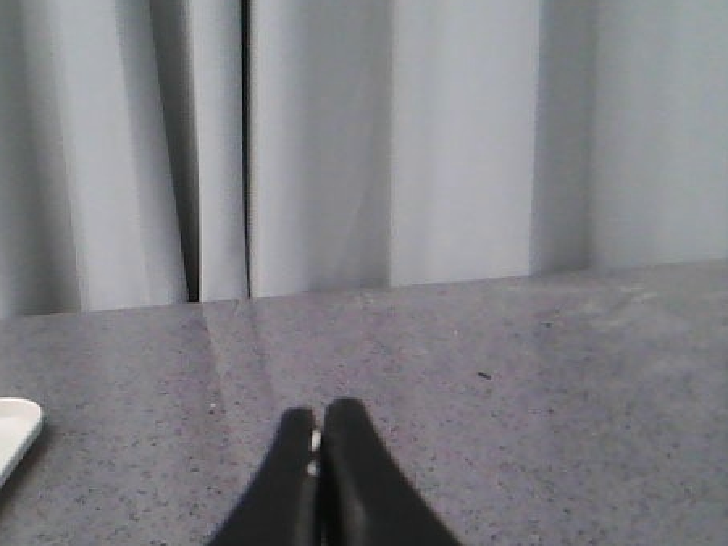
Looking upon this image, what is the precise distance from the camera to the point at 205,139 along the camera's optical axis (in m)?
0.62

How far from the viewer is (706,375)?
0.47 meters

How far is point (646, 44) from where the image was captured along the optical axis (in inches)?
25.91

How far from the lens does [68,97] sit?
620 mm

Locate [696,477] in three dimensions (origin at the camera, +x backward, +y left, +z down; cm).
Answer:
(-36.9, -14.7, 9.0)

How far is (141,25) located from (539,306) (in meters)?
0.37

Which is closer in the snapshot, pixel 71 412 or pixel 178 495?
pixel 178 495

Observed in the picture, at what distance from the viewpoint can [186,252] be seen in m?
0.67

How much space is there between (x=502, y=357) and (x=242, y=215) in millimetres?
256

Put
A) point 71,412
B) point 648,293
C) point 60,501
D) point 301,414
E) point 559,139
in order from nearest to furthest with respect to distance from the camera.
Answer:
1. point 301,414
2. point 60,501
3. point 71,412
4. point 648,293
5. point 559,139

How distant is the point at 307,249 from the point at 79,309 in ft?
0.68

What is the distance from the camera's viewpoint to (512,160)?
0.65 meters

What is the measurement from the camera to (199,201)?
2.140ft

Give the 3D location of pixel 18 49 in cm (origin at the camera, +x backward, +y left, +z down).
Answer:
(-62.5, 27.9, -18.0)

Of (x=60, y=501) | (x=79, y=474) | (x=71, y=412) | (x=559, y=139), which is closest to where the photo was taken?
(x=60, y=501)

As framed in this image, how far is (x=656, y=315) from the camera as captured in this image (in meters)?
0.57

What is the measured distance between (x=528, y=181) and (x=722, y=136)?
16.1 cm

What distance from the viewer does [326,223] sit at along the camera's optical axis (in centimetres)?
67.2

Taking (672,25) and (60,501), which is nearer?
(60,501)

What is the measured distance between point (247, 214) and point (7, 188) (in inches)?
7.83

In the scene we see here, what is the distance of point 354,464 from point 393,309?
51.7cm

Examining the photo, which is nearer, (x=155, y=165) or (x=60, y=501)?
(x=60, y=501)

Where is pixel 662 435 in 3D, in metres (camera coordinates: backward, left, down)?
(-0.408, -0.147, 0.080)
